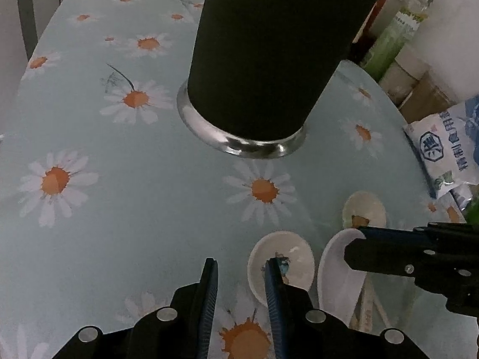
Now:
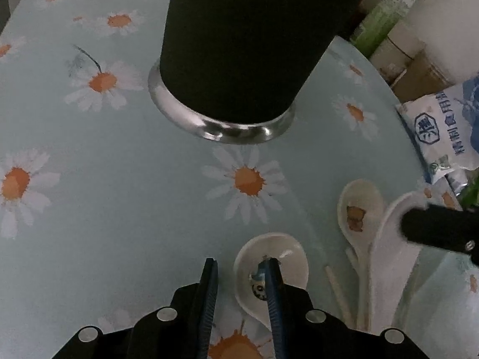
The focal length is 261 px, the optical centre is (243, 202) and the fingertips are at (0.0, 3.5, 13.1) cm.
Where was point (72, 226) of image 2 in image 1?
[107, 219]
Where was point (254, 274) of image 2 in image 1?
[266, 268]
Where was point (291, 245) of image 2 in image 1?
[299, 243]
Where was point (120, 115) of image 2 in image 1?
[152, 129]
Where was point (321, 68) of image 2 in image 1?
[331, 91]
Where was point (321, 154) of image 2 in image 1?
[329, 169]
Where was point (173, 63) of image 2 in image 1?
[201, 86]
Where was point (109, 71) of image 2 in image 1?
[141, 89]
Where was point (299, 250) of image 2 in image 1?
[306, 248]
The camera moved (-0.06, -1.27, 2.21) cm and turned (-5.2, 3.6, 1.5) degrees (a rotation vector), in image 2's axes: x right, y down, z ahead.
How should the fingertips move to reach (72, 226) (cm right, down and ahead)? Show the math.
In image 1: (107, 219)
Lens distortion: too large to triangulate
Depth by eye ≈ 11.6 cm
Right of the camera ≈ -9.1 cm
Down from the camera ≈ 1.3 cm
Offset = (right, down, depth) − fingertips = (-9.1, 1.3, 11.6) − (0.0, 3.5, 13.1) = (-9.1, -2.2, -1.5) cm
Between the fingers? no
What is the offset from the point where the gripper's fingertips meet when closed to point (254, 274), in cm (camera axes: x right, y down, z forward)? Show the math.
In image 1: (266, 268)
Lens distortion: small
Corrected for the turn = (266, 268) rotated by (5.2, -3.6, -1.5) degrees = (251, 243)
Disparity in y = 243 − 274 = -31 px
Pixels from centre = 243 − 202 = 41 px
Depth = (focal length × move down − pixels from centre × move ahead) ÷ disparity = (261 × (-1.27) − 41 × 2.21) ÷ (-31) = (-331.47 − 90.61) ÷ (-31) = -422.08 ÷ (-31) = 13.6 cm
Right of the camera ≈ 0.6 cm
Down from the camera ≈ 3.9 cm
Offset = (right, down, depth) − fingertips = (0.6, 3.9, 13.6) − (0.0, 3.5, 13.1) = (0.6, 0.4, 0.5) cm
Between the fingers? yes
